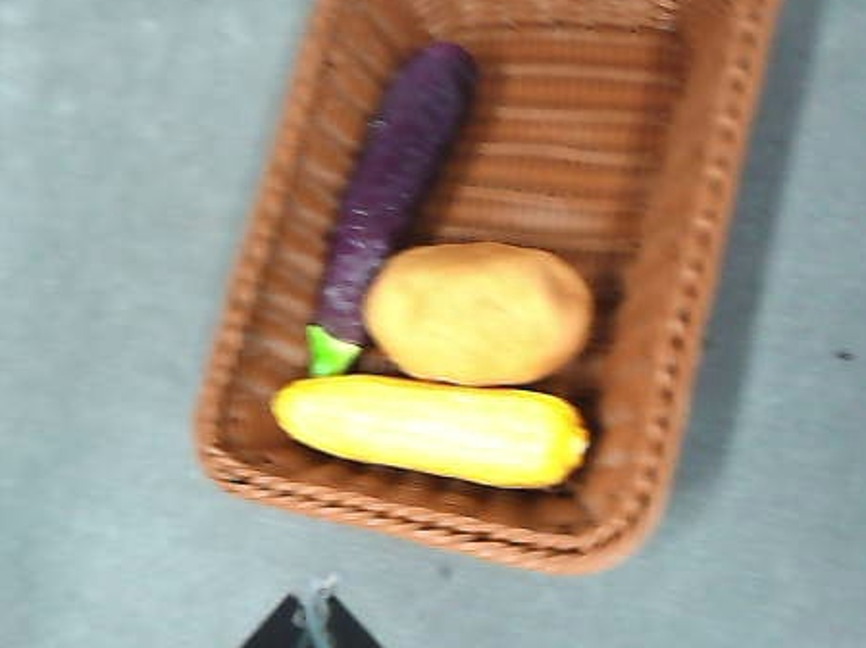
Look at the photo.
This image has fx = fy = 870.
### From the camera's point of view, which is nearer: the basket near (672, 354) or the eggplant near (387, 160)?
The basket

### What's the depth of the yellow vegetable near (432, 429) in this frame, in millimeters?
350 millimeters

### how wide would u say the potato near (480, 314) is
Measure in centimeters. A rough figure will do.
6 centimeters

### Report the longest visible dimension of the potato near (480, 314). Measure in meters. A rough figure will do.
0.09 meters

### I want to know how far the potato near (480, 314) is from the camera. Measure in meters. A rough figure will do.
0.33 meters

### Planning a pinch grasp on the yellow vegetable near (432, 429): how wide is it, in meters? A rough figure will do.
0.04 meters

